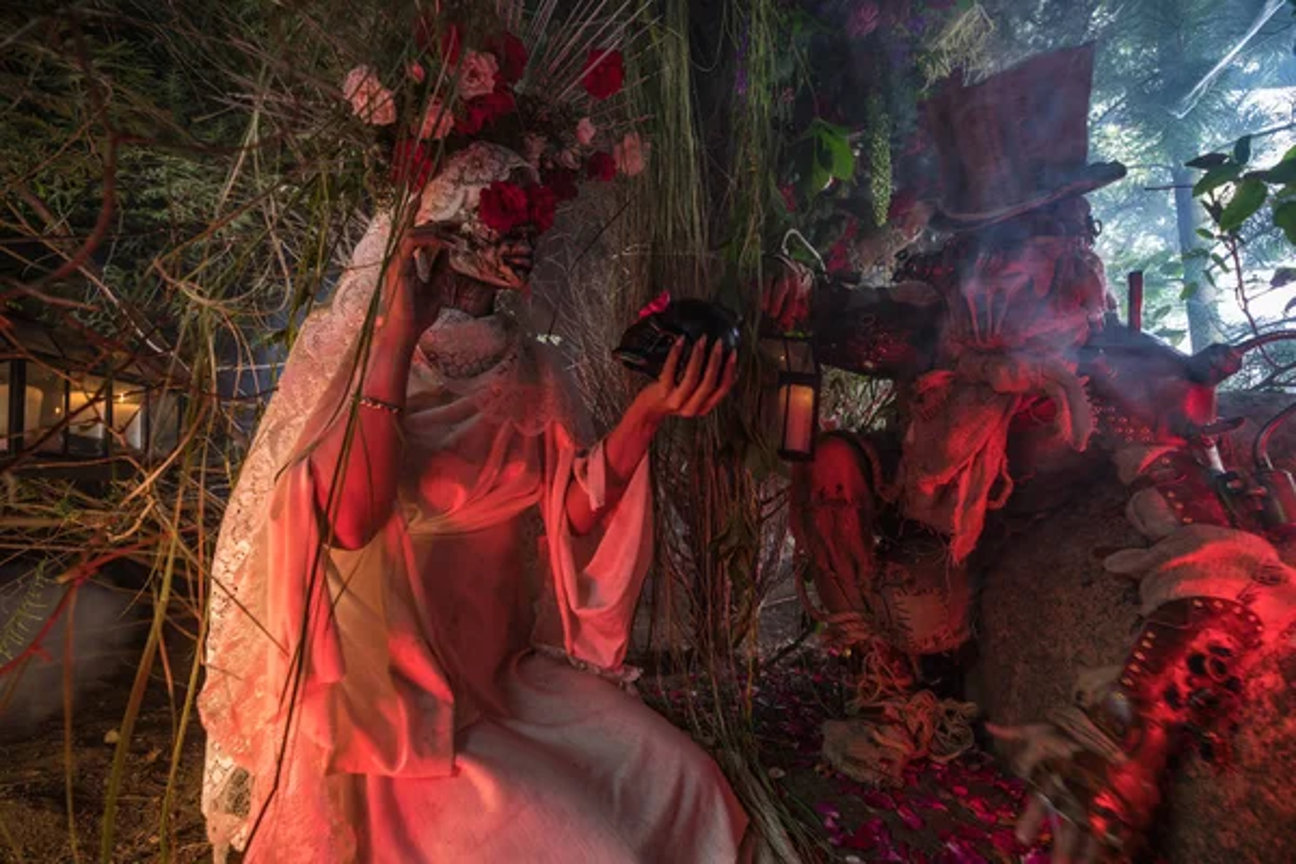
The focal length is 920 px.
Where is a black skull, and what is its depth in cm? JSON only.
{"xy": [672, 327], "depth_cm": 120.8}
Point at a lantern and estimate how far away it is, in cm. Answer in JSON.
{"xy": [793, 396], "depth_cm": 156.9}
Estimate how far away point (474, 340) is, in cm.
125.0
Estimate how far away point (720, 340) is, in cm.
121.2
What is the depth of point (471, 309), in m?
1.260
